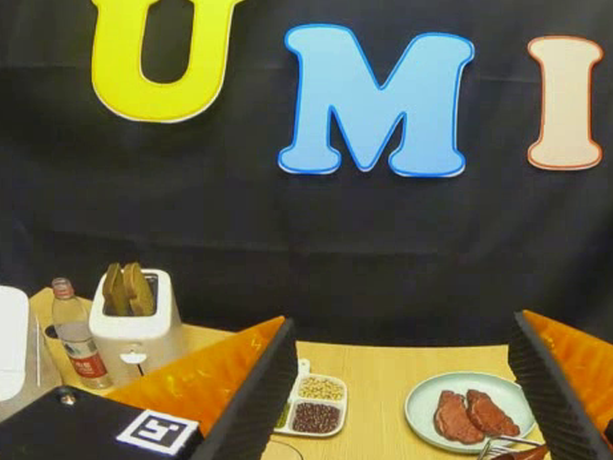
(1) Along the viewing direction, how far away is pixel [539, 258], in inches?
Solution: 31.0 in
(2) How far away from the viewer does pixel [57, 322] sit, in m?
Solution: 0.543 m
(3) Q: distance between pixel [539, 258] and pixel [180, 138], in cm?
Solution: 76.0 cm
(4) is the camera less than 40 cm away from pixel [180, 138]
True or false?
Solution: false
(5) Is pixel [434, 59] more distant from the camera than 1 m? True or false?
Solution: false
